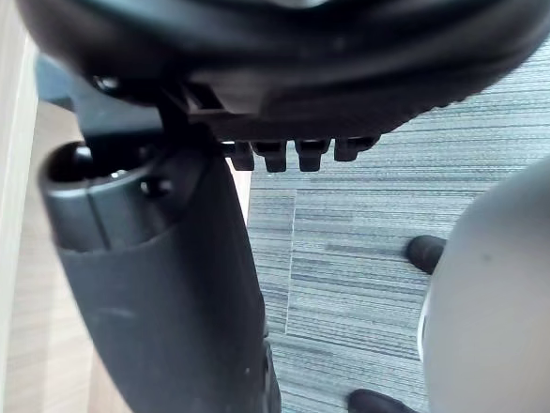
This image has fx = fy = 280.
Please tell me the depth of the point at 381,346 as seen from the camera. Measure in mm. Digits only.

537

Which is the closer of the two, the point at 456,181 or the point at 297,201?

point at 456,181

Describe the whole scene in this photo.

The camera looks down at a grey, streaky carpeted floor, with black mechanical parts filling the top and left of the view. A smooth, pale rounded object is at the right edge, with two dark rounded shapes beside it. A pale wood-toned surface shows along the left side.

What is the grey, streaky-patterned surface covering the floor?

Carpet

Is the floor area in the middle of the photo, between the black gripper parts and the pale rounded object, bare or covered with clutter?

Bare

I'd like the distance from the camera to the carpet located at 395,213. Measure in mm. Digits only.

553

